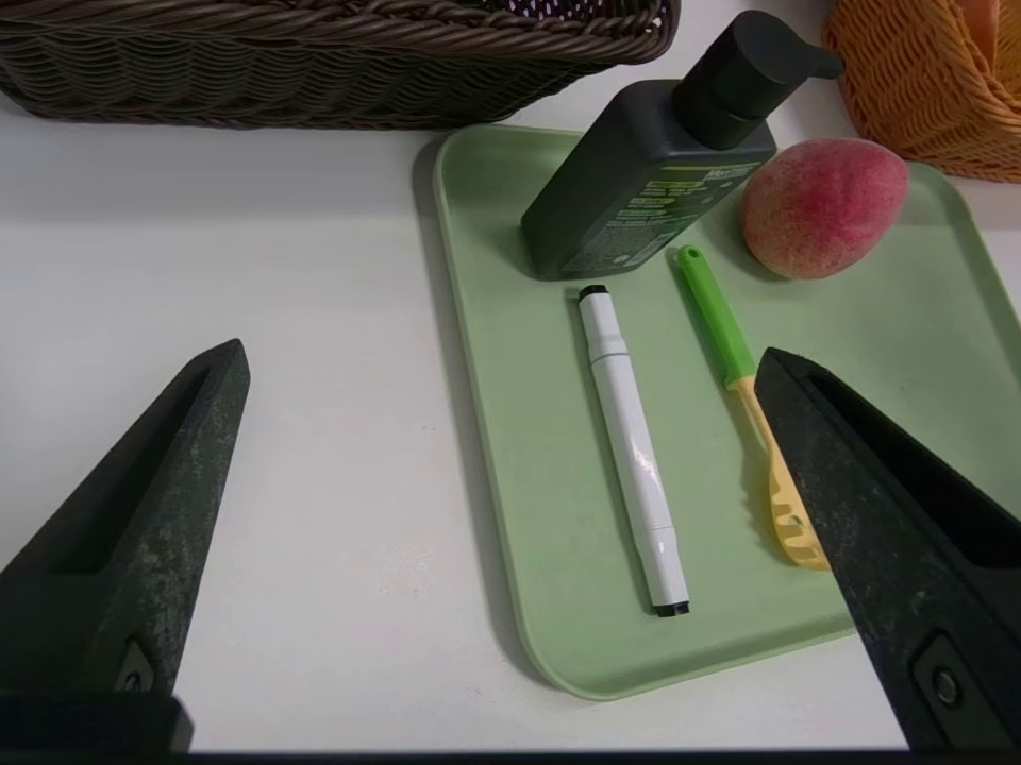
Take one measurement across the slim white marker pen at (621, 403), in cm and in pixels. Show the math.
Actual size ≈ 15.2 cm
Opposite edges: (592, 286), (674, 615)
Size in the image = √((674 - 592)² + (615 - 286)²) = 339 px
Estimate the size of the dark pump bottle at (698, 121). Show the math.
Actual size ≈ 13.8 cm
Opposite edges: (531, 262), (799, 38)
Size in the image = √((799 - 531)² + (262 - 38)²) = 349 px
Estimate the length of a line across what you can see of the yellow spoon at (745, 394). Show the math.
Actual size ≈ 17.1 cm
Opposite edges: (691, 247), (809, 568)
Size in the image = √((809 - 691)² + (568 - 247)²) = 342 px
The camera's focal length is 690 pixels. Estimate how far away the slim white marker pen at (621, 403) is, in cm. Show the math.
Distance = focal length · actual size / size in the image = 690 · 15.2 / 339 = 30.9 cm
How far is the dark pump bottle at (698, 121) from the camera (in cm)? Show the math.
Distance = focal length · actual size / size in the image = 690 · 13.8 / 349 = 27.3 cm
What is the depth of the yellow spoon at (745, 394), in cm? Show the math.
Distance = focal length · actual size / size in the image = 690 · 17.1 / 342 = 34.5 cm
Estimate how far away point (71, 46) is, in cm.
22.8
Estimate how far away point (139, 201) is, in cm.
28.5
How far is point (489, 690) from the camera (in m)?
0.266
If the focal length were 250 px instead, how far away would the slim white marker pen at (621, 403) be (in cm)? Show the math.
Distance = focal length · actual size / size in the image = 250 · 15.2 / 339 = 11.2 cm
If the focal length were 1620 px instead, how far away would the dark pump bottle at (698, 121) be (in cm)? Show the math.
Distance = focal length · actual size / size in the image = 1620 · 13.8 / 349 = 64.1 cm
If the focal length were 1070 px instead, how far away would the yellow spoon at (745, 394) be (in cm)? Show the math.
Distance = focal length · actual size / size in the image = 1070 · 17.1 / 342 = 53.5 cm
